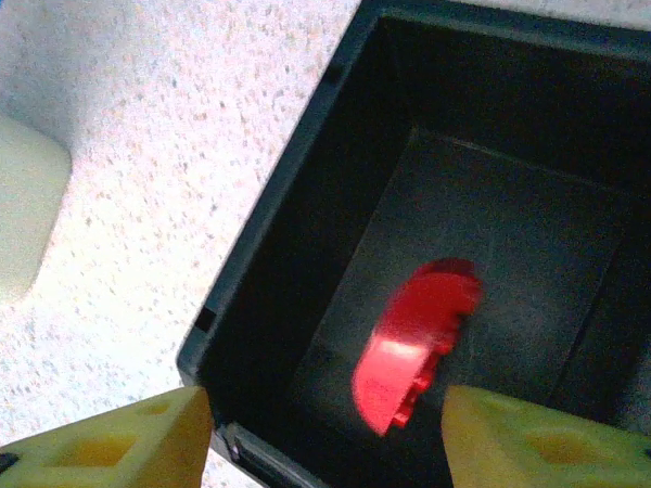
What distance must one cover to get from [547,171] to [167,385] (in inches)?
8.35

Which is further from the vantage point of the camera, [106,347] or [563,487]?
[106,347]

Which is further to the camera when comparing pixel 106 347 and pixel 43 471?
pixel 106 347

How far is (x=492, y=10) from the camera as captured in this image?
0.416 ft

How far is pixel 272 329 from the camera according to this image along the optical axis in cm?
16.2

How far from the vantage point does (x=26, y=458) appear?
0.061 metres

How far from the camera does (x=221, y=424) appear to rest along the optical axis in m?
0.156

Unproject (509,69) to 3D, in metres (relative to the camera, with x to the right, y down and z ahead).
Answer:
(0.058, -0.055, 0.136)

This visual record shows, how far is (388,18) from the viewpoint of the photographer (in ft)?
0.454

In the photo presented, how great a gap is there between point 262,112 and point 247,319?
0.143m

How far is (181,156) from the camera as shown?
0.258m

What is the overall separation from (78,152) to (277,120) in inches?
6.00

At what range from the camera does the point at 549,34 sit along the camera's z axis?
11.9 centimetres

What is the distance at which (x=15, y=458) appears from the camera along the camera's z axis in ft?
0.201

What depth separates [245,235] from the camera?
0.446 ft

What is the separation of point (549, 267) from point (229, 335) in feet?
0.421

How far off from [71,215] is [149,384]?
0.131 metres

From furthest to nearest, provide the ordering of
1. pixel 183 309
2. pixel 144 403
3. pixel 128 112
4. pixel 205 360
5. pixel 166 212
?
pixel 128 112
pixel 166 212
pixel 183 309
pixel 205 360
pixel 144 403

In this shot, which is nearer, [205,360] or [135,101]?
[205,360]

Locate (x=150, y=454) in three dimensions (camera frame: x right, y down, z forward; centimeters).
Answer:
(-2.6, 3.2, 6.2)

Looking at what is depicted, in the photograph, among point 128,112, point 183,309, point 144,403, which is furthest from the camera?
point 128,112

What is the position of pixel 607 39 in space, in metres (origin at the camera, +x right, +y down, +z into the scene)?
(0.075, -0.054, 0.114)

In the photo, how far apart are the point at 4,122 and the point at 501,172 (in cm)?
28.1
